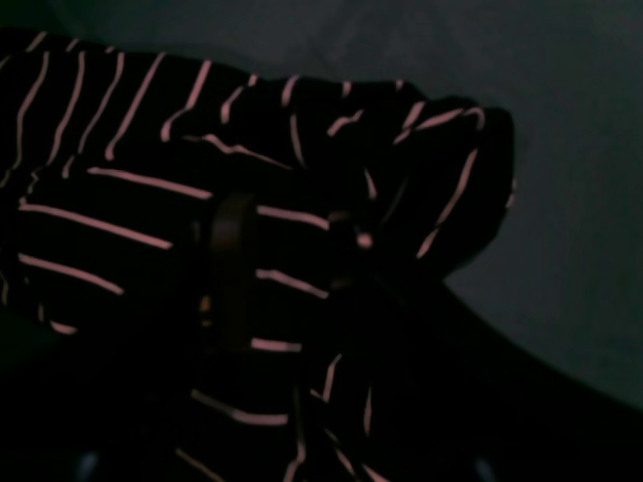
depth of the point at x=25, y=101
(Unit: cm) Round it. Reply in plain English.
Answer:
In camera coordinates, the point at x=25, y=101 has a depth of 23 cm.
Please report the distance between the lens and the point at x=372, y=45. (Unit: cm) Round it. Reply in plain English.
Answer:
The camera's distance to the point at x=372, y=45 comes out to 24 cm.
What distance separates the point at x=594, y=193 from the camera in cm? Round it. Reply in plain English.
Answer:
The point at x=594, y=193 appears at a camera distance of 22 cm.
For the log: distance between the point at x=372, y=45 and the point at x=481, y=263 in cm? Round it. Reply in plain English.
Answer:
The point at x=481, y=263 lies at a distance from the point at x=372, y=45 of about 15 cm.
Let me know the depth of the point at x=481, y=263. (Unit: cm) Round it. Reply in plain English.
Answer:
Along the camera's viewing axis, the point at x=481, y=263 is 22 cm out.
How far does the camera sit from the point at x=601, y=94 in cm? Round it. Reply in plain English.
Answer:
In camera coordinates, the point at x=601, y=94 has a depth of 22 cm.
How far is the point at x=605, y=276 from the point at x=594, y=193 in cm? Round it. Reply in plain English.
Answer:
Between the point at x=605, y=276 and the point at x=594, y=193, the distance is 5 cm.
